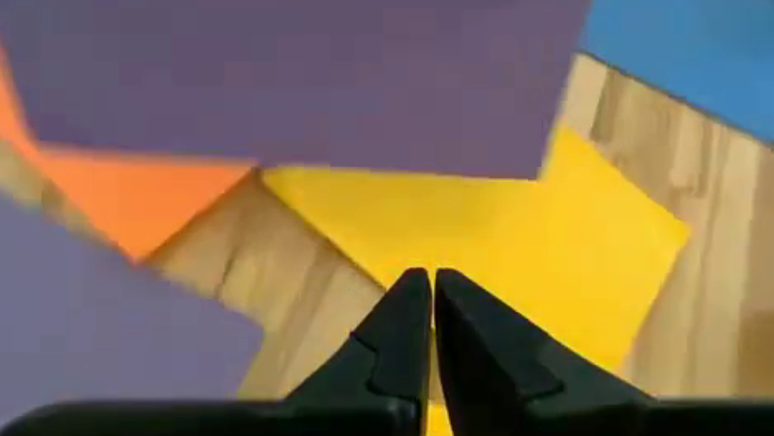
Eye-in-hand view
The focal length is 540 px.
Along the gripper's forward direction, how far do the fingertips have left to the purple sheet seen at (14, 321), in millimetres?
195 mm
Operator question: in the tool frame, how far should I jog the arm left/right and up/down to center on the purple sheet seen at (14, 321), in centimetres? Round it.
left: 25 cm / down: 13 cm
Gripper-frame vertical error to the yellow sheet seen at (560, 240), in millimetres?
down: 126 mm
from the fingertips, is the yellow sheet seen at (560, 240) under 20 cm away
no
